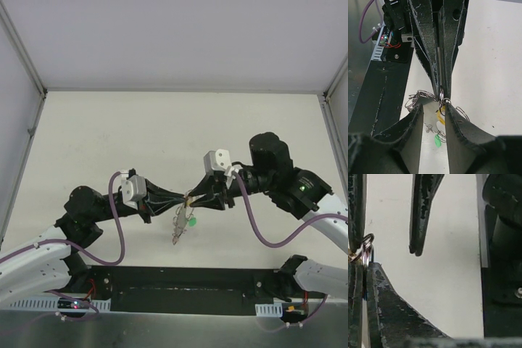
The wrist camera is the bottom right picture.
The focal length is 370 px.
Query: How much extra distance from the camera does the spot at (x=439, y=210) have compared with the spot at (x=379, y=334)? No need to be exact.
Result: 54 cm behind.
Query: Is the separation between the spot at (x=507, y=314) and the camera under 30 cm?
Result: no
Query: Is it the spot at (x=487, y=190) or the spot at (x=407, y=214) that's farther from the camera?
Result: The more distant is the spot at (x=407, y=214).
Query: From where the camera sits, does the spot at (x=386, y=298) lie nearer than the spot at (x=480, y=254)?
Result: yes
